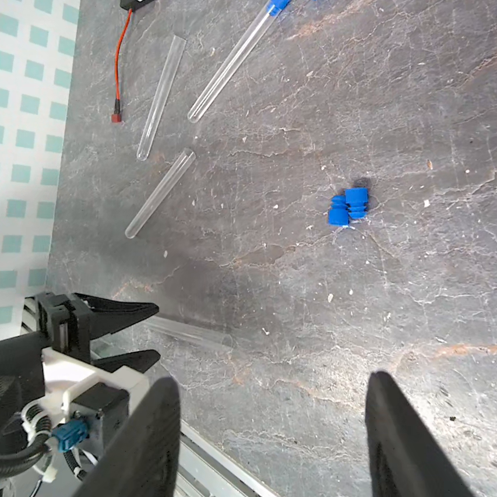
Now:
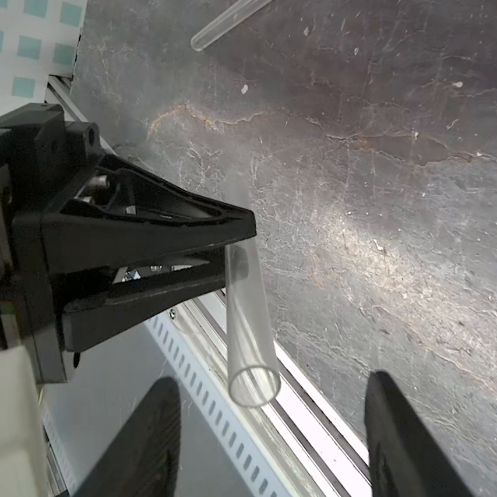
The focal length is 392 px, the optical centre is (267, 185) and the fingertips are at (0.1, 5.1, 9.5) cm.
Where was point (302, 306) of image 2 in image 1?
[234, 409]
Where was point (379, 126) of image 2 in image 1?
[245, 247]
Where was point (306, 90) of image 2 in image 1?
[201, 240]
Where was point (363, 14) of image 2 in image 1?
[220, 183]
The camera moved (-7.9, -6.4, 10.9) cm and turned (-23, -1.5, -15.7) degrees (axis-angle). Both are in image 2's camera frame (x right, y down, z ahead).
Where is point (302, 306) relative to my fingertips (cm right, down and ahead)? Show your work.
Same point in image 1: (234, 409)
Lens distortion: small
Without the rotation = (234, 409) rotated by (23, 1.5, 15.7) degrees = (216, 220)
Shift in x = 216 - 302 = -86 px
Pixels from centre = 216 - 267 = -51 px
Depth = (focal length · move right - pixels from centre · move ahead) / shift = (392 · (-7.9) - (-51) · 10.9) / (-86) = (-3096.8 - (-555.9)) / (-86) = -2540.9 / (-86) = 29.5 cm
Right of the camera ≈ 2.7 cm
Down from the camera ≈ 8.5 cm
Offset = (right, down, depth) - fingertips = (2.7, 8.5, 29.5) - (0.1, 5.1, 9.5) = (2.6, 3.4, 20.0) cm
Would closing now pinch that exact spot? no
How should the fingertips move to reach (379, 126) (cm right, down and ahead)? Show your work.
Same point in image 1: (245, 247)
Lens distortion: small
Without the rotation = (245, 247) rotated by (23, 1.5, 15.7) degrees = (261, 82)
Shift in x = 261 - 379 = -118 px
Pixels from centre = 261 - 267 = -6 px
Depth = (focal length · move right - pixels from centre · move ahead) / shift = (392 · (-7.9) - (-6) · 10.9) / (-118) = (-3096.8 - (-65.4)) / (-118) = -3031.4 / (-118) = 25.7 cm
Right of the camera ≈ 7.4 cm
Down from the camera ≈ -3.6 cm
Offset = (right, down, depth) - fingertips = (7.4, -3.6, 25.7) - (0.1, 5.1, 9.5) = (7.3, -8.7, 16.2) cm
Would closing now pinch that exact spot? no
